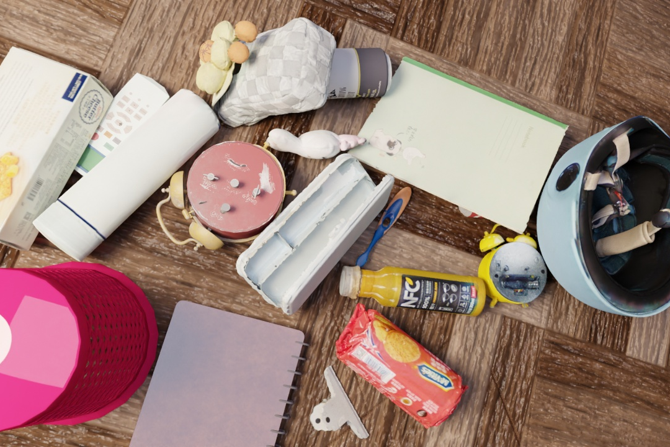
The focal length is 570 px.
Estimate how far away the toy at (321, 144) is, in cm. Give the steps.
Opposite edges: (266, 140), (364, 143)
Physical span parallel to the image plane ≈ 12.6 cm
Apparent span = sqrt((364 - 266)^2 + (143 - 140)^2) = 98 px
Distance from the camera = focal length * physical span / apparent span = 570 * 12.6 / 98 = 73.3 cm
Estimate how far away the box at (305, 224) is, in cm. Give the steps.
Opposite edges: (365, 169), (259, 293)
Physical span parallel to the image plane ≈ 19.7 cm
Apparent span = sqrt((365 - 259)^2 + (293 - 169)^2) = 163 px
Distance from the camera = focal length * physical span / apparent span = 570 * 19.7 / 163 = 68.9 cm
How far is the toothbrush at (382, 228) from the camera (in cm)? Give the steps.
Opposite edges: (410, 187), (356, 265)
Physical span parallel to the image plane ≈ 12.7 cm
Apparent span = sqrt((410 - 356)^2 + (265 - 187)^2) = 95 px
Distance from the camera = focal length * physical span / apparent span = 570 * 12.7 / 95 = 76.2 cm
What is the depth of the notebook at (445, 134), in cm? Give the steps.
Opposite edges: (372, 109), (544, 183)
Physical span parallel to the image plane ≈ 25.4 cm
Apparent span = sqrt((544 - 372)^2 + (183 - 109)^2) = 187 px
Distance from the camera = focal length * physical span / apparent span = 570 * 25.4 / 187 = 77.4 cm
